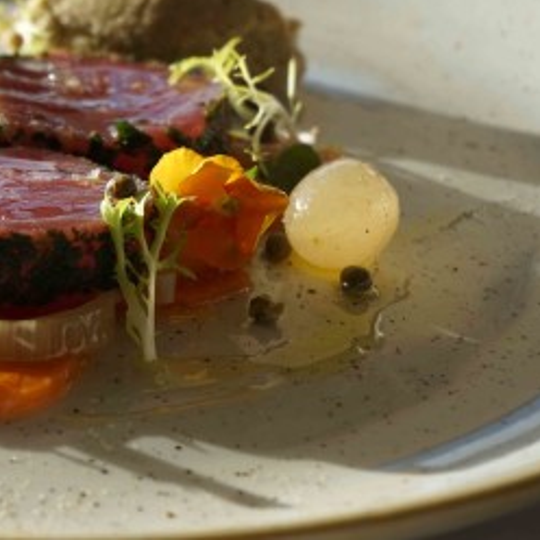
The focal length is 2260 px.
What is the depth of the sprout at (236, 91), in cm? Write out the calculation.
Edge pixels: (169, 66), (315, 141)
True size ≈ 3.0 cm
Apparent size = √((315 − 169)² + (141 − 66)²) = 164 px
Distance from the camera = focal length × true size / apparent size = 2260 × 3.0 / 164 = 41.3 cm
